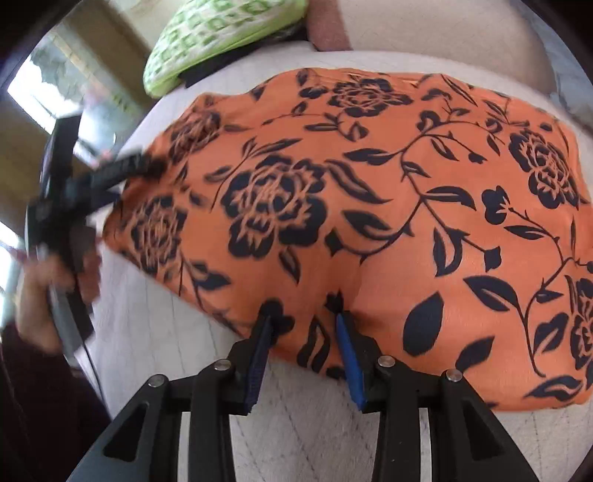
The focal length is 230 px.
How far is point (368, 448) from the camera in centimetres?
9.0

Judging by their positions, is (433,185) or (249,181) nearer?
(433,185)

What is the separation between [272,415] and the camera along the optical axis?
11.4cm

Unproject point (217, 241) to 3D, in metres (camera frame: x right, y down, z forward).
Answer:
(-0.059, -0.013, 0.155)

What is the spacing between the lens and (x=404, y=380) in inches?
2.55

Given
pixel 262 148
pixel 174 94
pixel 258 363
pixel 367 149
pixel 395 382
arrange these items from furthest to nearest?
pixel 174 94, pixel 262 148, pixel 367 149, pixel 258 363, pixel 395 382

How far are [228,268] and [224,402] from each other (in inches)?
3.73

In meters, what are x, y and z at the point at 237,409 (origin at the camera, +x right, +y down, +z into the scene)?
(-0.021, 0.052, 0.064)

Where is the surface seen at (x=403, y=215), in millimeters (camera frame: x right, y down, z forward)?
(60, -26, 121)

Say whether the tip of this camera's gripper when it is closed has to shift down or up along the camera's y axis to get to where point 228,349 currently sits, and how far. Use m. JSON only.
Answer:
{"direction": "down", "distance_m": 0.023}

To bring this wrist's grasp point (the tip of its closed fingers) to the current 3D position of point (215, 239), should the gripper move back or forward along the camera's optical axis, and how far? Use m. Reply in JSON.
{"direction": "forward", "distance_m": 0.027}

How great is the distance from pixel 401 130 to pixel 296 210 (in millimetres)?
105

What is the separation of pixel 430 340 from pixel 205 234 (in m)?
0.16

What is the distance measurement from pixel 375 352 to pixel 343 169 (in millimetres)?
113

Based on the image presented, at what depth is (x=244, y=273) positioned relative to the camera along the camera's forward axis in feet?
0.46

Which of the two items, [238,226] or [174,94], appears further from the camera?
[174,94]

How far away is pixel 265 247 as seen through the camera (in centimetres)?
14.1

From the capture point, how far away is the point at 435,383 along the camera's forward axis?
0.07 m

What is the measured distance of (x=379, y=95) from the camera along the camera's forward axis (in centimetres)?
16.7

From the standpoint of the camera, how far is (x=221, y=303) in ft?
0.46

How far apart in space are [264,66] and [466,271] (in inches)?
19.67

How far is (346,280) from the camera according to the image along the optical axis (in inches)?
4.78

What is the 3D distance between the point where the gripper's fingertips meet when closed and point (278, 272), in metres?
0.03

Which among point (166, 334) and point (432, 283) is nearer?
point (432, 283)

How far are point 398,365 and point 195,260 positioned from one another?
14.5 cm

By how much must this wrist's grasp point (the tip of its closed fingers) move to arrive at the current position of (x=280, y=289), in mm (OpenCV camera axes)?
(-13, -20, 2)

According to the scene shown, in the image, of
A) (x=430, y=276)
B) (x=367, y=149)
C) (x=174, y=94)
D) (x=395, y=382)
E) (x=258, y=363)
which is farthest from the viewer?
(x=174, y=94)
